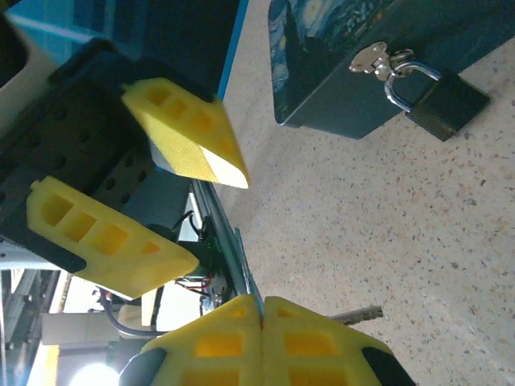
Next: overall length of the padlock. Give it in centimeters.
About 5.0cm.
